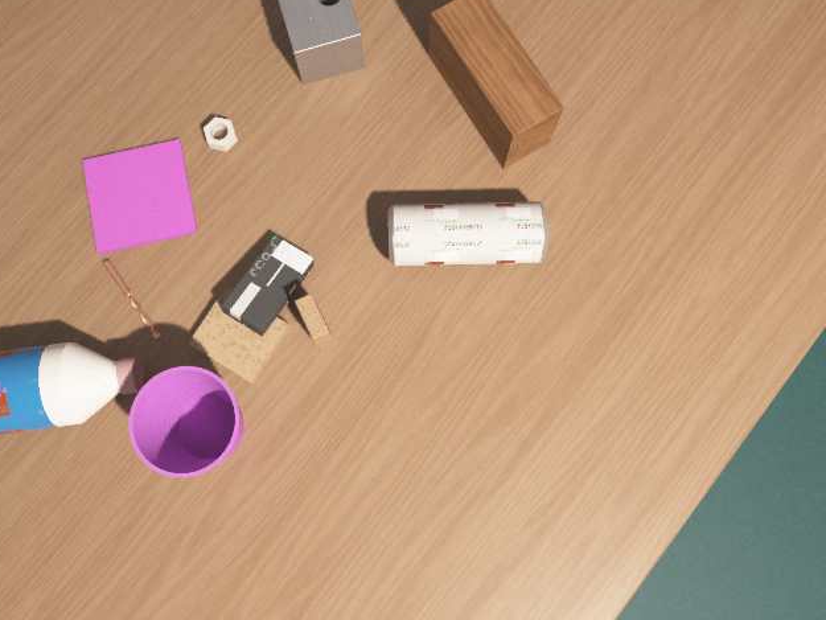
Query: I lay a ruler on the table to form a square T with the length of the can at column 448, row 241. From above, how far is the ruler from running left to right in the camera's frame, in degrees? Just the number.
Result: 89
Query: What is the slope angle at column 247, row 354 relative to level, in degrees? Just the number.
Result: 0
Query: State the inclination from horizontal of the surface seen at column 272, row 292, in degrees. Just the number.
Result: 12
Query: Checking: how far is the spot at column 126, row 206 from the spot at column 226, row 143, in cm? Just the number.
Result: 11
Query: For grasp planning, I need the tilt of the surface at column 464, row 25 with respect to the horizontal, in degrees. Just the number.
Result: 0
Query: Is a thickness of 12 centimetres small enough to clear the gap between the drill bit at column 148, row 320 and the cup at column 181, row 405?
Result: no
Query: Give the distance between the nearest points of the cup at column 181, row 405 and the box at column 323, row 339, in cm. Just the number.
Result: 8
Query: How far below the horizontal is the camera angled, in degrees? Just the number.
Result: 79
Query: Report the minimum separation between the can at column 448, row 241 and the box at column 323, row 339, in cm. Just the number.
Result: 7
